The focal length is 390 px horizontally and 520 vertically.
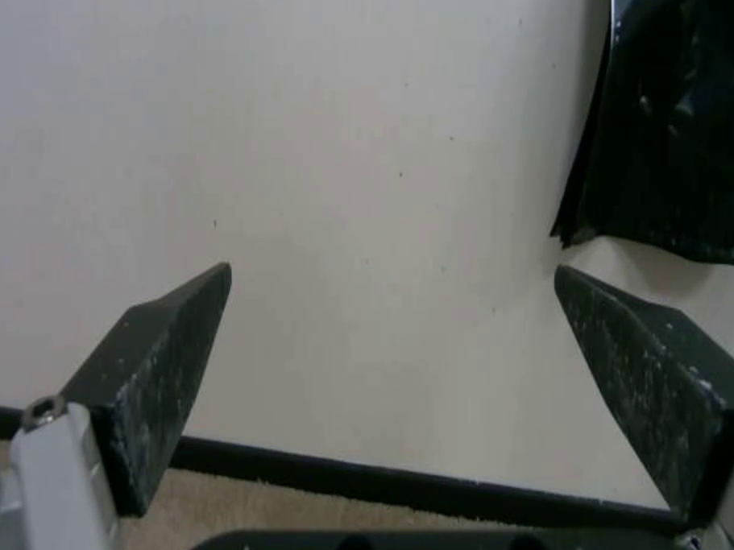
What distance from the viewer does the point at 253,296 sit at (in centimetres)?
59.1

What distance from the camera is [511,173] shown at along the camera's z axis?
515 millimetres

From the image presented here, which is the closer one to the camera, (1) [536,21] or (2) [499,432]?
(1) [536,21]

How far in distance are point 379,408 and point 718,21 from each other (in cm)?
54.1

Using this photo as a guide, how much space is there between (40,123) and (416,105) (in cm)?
53.1

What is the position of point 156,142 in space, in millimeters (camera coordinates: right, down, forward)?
(-292, -138, 541)

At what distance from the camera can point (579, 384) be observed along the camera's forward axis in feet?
1.930

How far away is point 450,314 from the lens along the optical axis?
574mm

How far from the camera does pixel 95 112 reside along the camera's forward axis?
1.765ft

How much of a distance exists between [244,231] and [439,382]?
337 mm

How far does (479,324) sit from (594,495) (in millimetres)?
303

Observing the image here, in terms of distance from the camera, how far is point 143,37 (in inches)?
20.16

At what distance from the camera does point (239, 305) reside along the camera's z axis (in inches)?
23.50

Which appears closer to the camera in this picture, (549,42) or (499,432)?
(549,42)

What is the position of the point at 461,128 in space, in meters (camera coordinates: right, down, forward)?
(0.120, -0.140, 0.505)

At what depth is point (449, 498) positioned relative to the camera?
0.652 m

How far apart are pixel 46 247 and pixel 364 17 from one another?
55.0 centimetres

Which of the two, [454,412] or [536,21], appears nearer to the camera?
[536,21]

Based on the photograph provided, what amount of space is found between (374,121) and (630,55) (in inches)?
11.28

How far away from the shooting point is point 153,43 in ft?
1.679

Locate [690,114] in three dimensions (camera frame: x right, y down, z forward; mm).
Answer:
(357, -132, 438)
